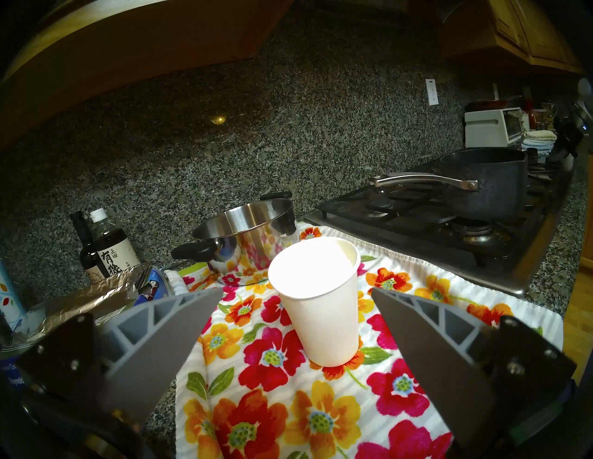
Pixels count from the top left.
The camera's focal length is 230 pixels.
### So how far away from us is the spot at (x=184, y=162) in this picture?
Approx. 529 mm.

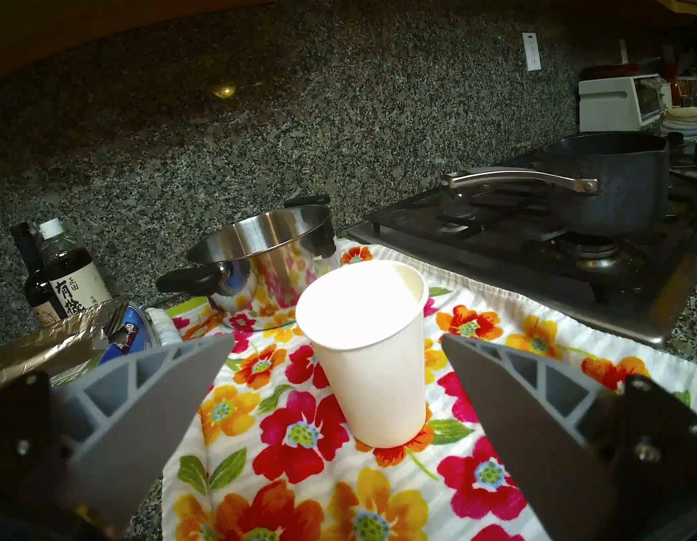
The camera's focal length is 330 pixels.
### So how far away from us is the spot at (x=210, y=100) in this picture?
Approx. 509 mm.

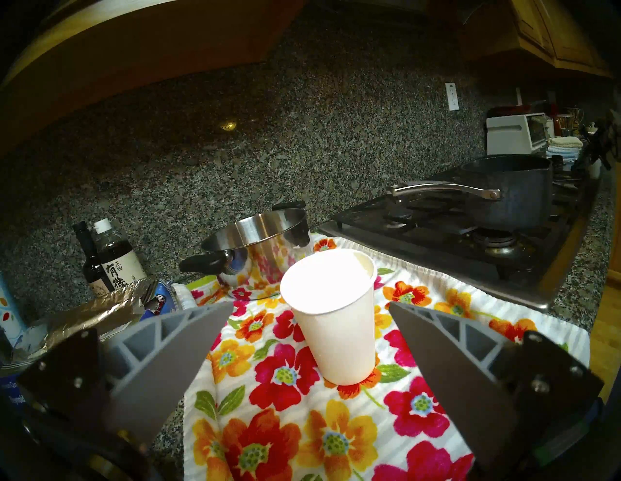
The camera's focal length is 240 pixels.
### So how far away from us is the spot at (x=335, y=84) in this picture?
Approx. 632 mm.

